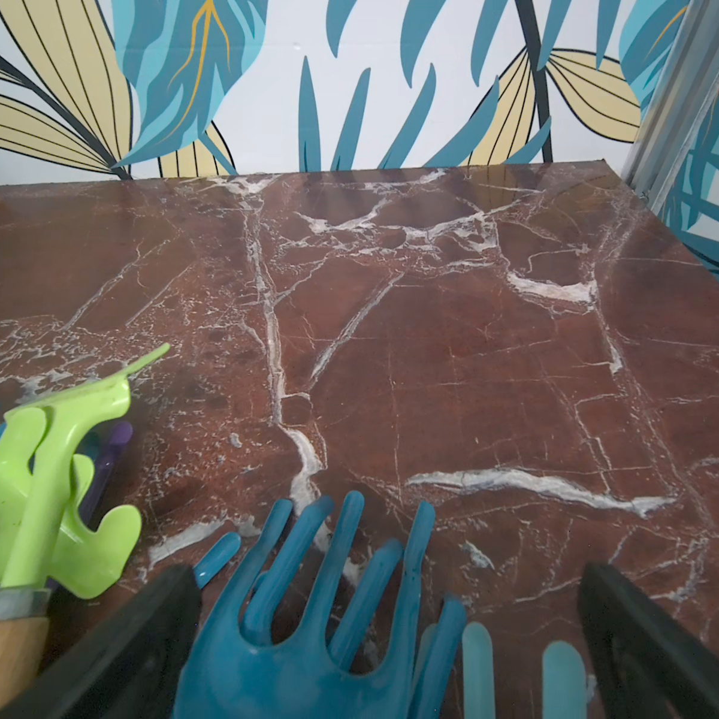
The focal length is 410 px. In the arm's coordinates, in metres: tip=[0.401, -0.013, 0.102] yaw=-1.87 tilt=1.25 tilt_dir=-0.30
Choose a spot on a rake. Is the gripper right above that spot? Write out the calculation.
Rake: pixel (313, 635)
Going straight down, the gripper lands at: (386, 655)
Gap right in the image: about -0.026 m
Gap up in the image: about 0.004 m
Image right, in the arm's axes = (cos(yaw), sin(yaw)) = (cos(-1.87), sin(-1.87)) = (-0.295, -0.956)
Image up, in the arm's axes = (-sin(yaw), cos(yaw)) = (0.956, -0.295)
Move = gap right * image right + gap up * image up = -0.026 * (-0.295, -0.956) + 0.004 * (0.956, -0.295) = (0.011, 0.024) m
Goal = tip + move = (0.401, -0.013) + (0.011, 0.024) = (0.412, 0.011) m
Length of the move = sqrt(0.011^2 + 0.024^2) = 0.026 m
Lined up (within 0.02 m)? 0.026 >= 0.02, so no
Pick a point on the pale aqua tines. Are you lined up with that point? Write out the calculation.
Pale aqua tines: pixel (475, 649)
Going straight down, the gripper lands at: (386, 655)
Gap right in the image: about 0.035 m
Gap up in the image: about 0.005 m
Image right, in the arm's axes = (cos(yaw), sin(yaw)) = (cos(-1.87), sin(-1.87)) = (-0.295, -0.956)
Image up, in the arm's axes = (-sin(yaw), cos(yaw)) = (0.956, -0.295)
Move = gap right * image right + gap up * image up = 0.035 * (-0.295, -0.956) + 0.005 * (0.956, -0.295) = (-0.006, -0.035) m
Goal = tip + move = (0.401, -0.013) + (-0.006, -0.035) = (0.395, -0.048) m
Length of the move = sqrt((-0.006)^2 + (-0.035)^2) = 0.036 m
Lined up (within 0.02 m)? 0.036 >= 0.02, so no
